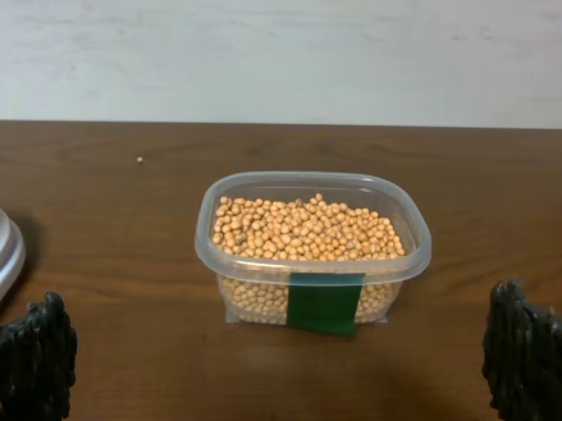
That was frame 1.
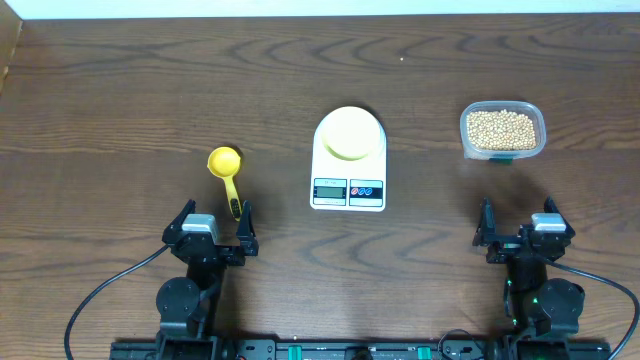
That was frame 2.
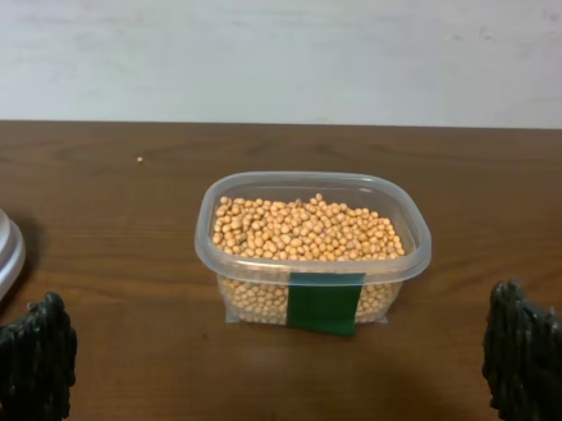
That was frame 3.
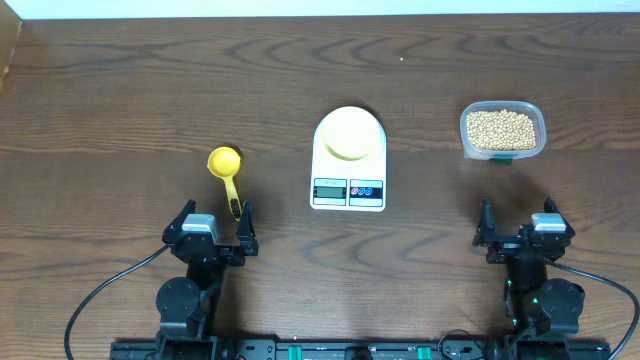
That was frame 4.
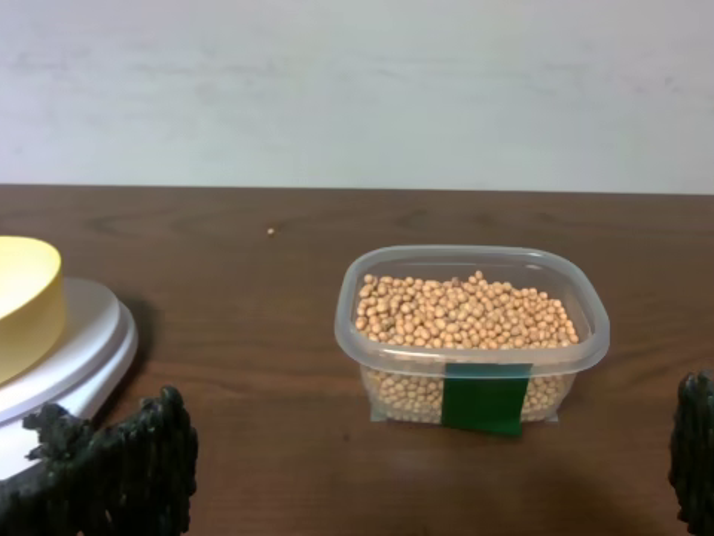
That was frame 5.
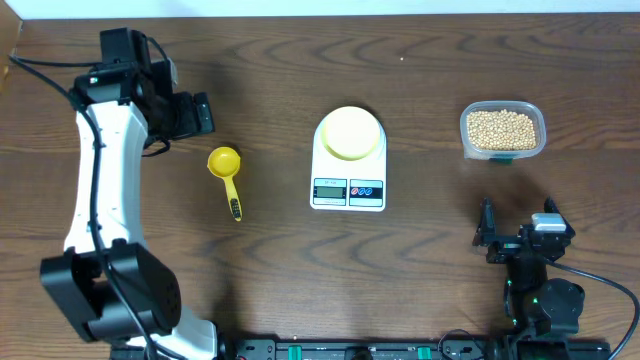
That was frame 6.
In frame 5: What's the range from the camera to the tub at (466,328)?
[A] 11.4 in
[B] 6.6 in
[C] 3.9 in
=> A
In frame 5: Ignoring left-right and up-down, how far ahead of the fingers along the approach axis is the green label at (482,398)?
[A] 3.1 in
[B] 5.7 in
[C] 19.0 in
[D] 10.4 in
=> B
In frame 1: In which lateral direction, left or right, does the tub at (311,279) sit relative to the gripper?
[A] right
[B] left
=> A
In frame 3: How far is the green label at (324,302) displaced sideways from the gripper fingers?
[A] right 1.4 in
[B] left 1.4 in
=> A
